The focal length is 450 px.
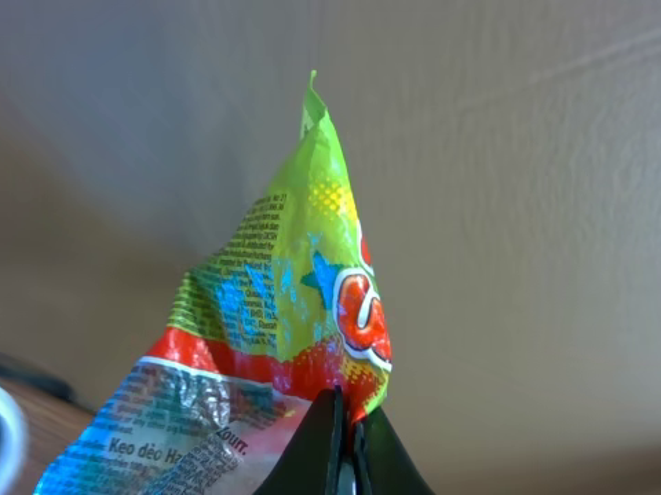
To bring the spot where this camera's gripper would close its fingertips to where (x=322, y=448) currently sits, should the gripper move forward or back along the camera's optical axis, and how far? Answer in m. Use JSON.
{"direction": "back", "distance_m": 0.028}

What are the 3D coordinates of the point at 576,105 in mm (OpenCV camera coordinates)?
(95, -55, 167)

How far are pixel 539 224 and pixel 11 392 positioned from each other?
29.9cm

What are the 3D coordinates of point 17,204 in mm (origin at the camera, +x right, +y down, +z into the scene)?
(-123, -17, 179)

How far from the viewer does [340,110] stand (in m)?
0.162

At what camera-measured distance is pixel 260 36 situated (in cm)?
14.2

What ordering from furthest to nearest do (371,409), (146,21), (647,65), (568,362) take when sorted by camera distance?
(568,362)
(647,65)
(146,21)
(371,409)

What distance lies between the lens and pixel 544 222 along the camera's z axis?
211mm

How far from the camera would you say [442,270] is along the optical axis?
0.229 meters

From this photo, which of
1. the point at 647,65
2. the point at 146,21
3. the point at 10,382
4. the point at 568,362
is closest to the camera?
the point at 146,21

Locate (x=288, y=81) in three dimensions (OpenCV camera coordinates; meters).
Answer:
(-0.014, -0.057, 0.153)

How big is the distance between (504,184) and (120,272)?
17.9 cm

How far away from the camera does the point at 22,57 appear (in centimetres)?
14.1

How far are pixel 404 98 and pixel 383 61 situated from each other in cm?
1.6

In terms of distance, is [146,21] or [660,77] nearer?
[146,21]

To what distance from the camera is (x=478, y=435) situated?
392 mm

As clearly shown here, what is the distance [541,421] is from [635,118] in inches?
11.79

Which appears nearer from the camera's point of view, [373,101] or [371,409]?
[371,409]

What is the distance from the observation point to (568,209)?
0.675 feet

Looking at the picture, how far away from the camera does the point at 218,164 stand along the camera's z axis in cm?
17.4

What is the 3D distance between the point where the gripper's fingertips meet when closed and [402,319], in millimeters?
167

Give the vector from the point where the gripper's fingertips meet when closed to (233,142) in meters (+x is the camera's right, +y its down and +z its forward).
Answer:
(-0.039, -0.074, 0.073)

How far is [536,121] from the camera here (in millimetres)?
171

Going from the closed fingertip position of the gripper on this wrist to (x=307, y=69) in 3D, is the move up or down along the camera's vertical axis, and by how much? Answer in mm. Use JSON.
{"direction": "up", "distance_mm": 95}

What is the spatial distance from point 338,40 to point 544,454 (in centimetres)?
46.0

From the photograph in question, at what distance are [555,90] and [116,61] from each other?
0.153 m

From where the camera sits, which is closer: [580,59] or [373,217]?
[580,59]
